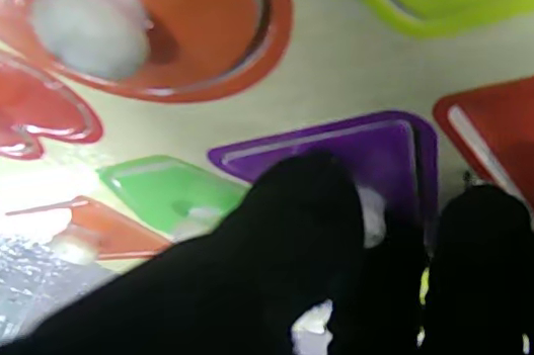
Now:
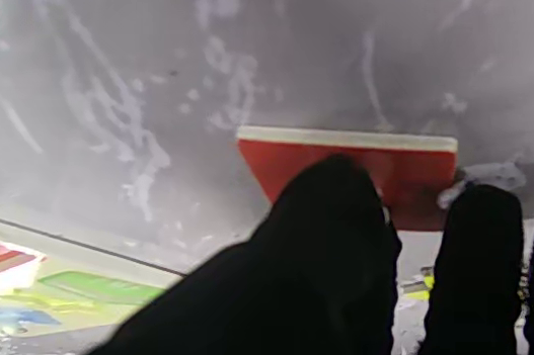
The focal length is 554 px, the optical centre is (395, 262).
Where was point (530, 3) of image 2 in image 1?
out of view
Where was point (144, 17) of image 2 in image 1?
out of view
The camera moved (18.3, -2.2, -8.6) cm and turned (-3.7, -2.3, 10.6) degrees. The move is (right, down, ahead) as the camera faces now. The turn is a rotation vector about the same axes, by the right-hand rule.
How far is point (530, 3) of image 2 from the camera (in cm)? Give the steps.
Same point in image 1: out of view, so can't triangulate
Depth by eye ≈ 7.2 cm
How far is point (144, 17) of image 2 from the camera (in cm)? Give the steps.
Same point in image 1: out of view, so can't triangulate
Depth by eye ≈ 7.9 cm
